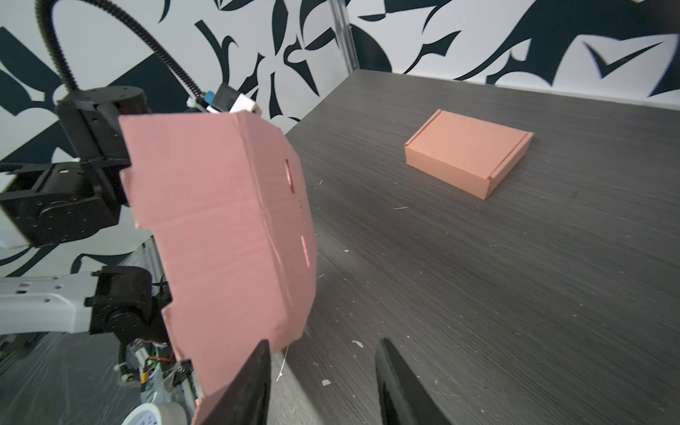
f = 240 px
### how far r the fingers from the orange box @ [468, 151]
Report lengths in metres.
Roughly 0.386 metres.

